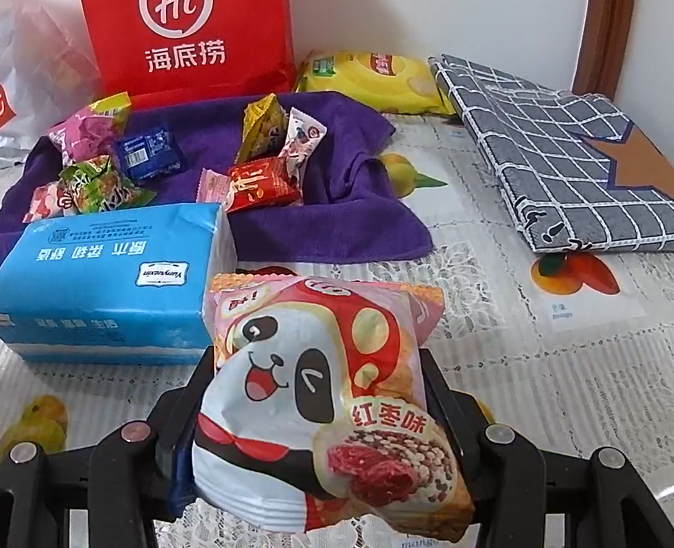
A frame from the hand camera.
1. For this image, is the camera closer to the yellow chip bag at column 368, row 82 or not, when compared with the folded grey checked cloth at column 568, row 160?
no
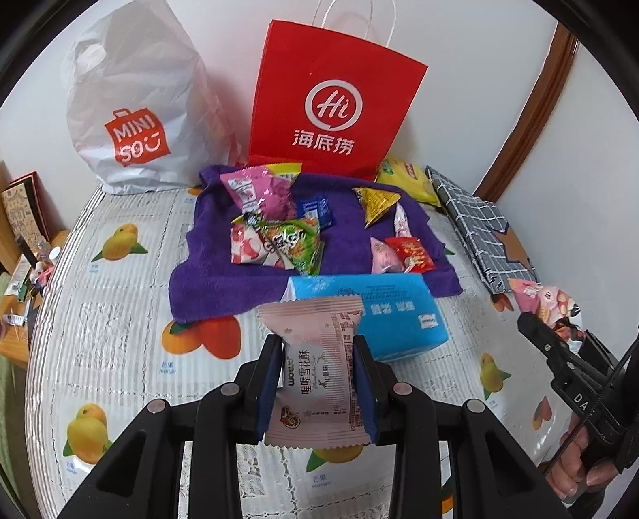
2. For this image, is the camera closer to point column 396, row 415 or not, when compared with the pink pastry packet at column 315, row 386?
yes
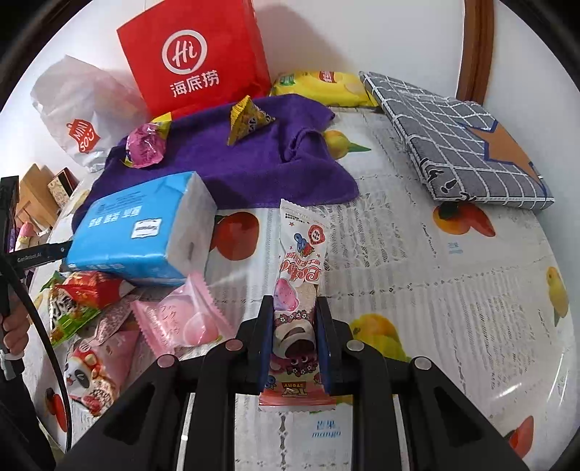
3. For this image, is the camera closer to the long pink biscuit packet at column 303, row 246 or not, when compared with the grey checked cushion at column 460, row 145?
yes
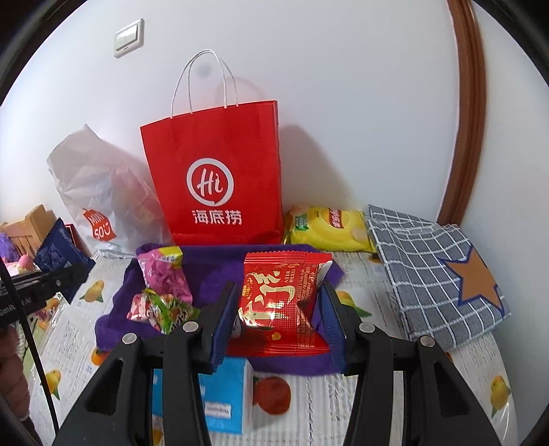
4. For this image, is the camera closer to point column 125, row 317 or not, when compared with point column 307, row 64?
yes
